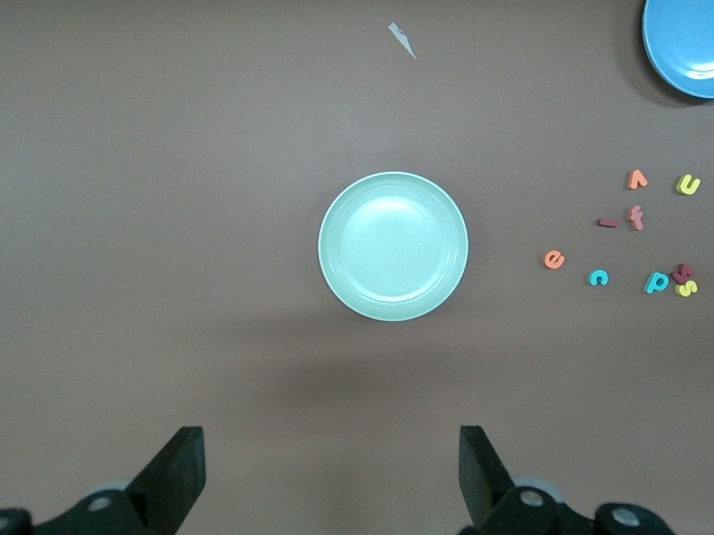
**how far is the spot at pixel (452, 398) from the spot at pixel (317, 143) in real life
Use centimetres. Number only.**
40.5

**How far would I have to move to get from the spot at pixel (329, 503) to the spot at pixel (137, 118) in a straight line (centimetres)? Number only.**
60.7

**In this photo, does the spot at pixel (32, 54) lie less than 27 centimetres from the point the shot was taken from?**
no

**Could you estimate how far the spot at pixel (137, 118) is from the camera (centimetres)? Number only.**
56.5

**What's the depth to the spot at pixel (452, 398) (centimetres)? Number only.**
62.5

